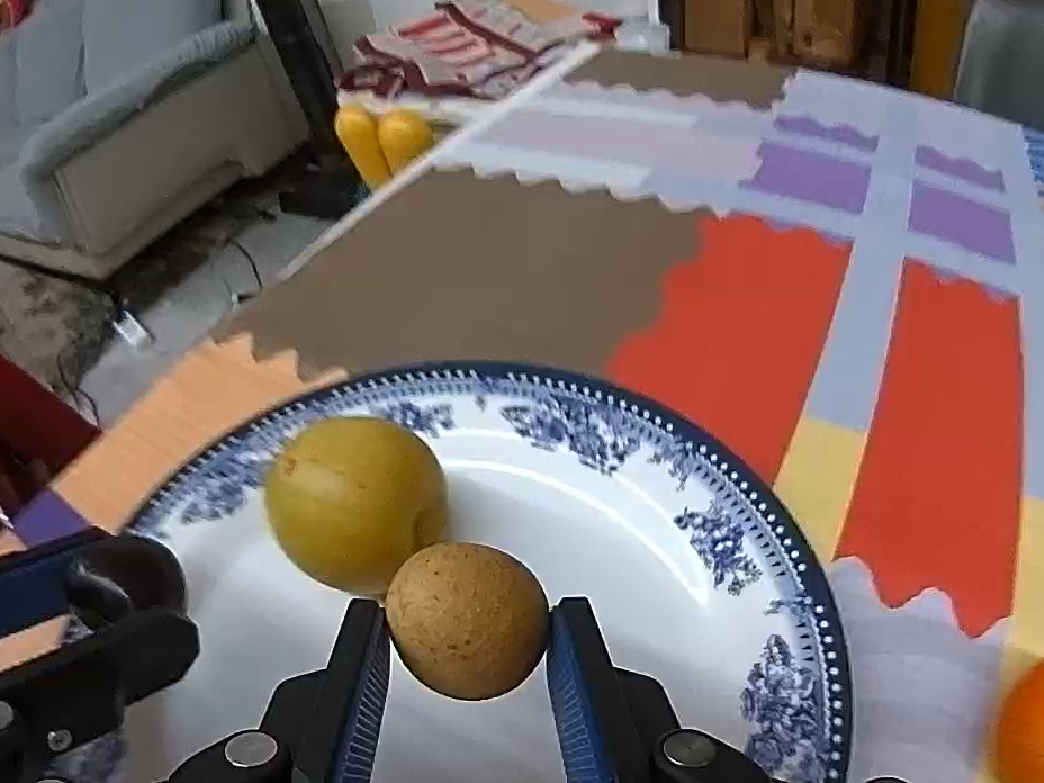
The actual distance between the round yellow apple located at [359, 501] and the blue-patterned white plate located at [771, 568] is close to 10.7 cm.
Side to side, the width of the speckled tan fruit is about 2.8 cm.
